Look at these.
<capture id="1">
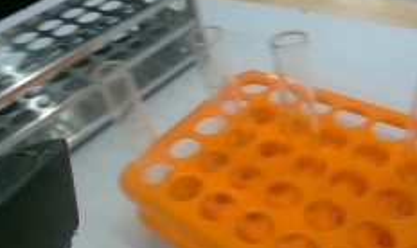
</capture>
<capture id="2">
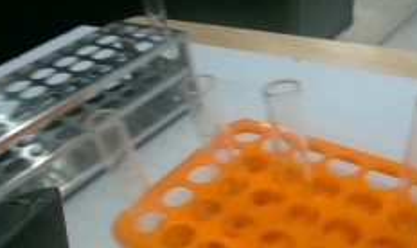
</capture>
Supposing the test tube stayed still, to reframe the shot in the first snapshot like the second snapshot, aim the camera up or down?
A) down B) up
B
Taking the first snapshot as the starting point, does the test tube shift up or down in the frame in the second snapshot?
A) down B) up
A
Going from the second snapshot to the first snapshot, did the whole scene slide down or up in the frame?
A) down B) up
B
